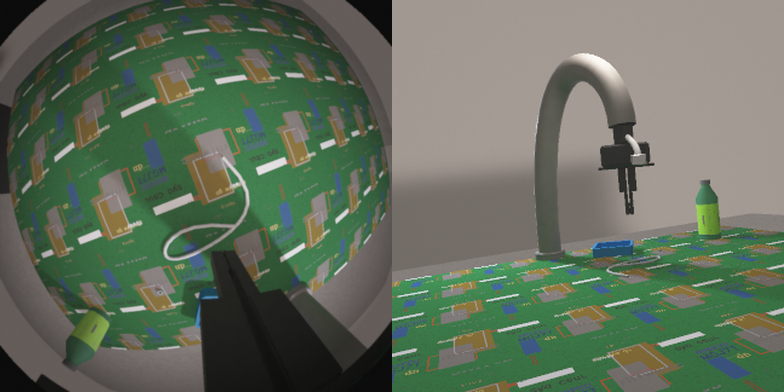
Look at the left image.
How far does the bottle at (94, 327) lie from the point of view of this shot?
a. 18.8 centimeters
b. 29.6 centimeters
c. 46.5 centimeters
a. 18.8 centimeters
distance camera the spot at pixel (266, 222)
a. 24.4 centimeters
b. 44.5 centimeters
a. 24.4 centimeters
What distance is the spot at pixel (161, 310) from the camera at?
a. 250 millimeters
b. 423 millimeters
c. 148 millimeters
a. 250 millimeters
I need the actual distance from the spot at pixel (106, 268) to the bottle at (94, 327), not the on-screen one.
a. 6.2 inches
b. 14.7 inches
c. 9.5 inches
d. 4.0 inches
a. 6.2 inches
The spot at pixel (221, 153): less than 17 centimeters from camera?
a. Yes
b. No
b. No
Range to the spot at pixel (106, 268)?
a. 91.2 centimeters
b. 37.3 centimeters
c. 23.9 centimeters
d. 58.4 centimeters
c. 23.9 centimeters
